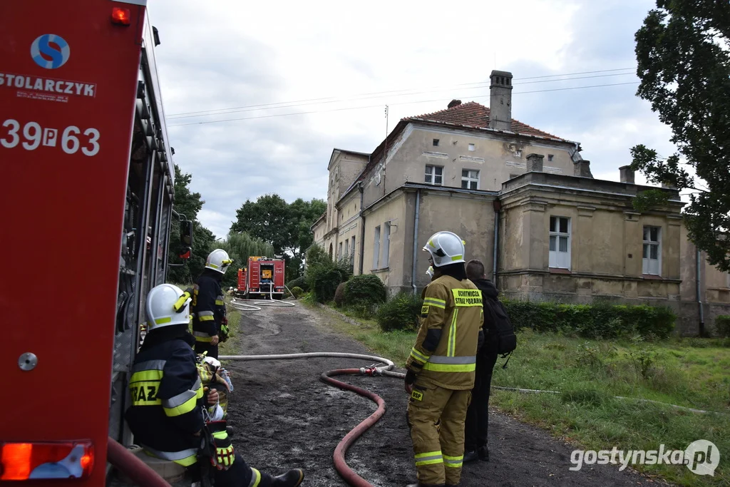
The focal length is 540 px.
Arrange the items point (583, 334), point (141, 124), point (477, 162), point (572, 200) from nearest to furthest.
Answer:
point (141, 124)
point (583, 334)
point (572, 200)
point (477, 162)

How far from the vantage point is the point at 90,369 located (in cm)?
234

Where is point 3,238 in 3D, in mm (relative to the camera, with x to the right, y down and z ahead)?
(-1504, -21, 2270)

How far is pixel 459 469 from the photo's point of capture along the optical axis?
414cm

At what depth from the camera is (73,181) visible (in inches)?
93.3

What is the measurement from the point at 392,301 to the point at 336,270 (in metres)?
11.4

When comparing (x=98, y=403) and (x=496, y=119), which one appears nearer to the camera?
(x=98, y=403)

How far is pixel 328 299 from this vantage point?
26.5 metres

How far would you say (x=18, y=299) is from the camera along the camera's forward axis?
228 centimetres

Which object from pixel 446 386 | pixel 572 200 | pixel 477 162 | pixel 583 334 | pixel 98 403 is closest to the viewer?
pixel 98 403

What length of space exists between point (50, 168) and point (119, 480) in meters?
1.71

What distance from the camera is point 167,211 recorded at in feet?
22.6

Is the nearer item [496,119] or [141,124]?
[141,124]

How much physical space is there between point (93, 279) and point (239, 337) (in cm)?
1143

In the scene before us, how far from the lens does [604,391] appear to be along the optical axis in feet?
23.9

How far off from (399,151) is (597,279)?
10.9m

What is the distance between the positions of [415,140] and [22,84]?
80.7 feet

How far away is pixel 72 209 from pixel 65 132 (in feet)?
1.12

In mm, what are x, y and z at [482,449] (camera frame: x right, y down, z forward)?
(1083, 1903, 5031)

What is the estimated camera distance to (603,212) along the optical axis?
66.2 feet

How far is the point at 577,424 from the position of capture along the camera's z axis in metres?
6.08

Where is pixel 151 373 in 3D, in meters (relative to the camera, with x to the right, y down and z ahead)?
(-1.12, 0.68, 2.85)

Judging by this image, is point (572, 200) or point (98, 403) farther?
point (572, 200)
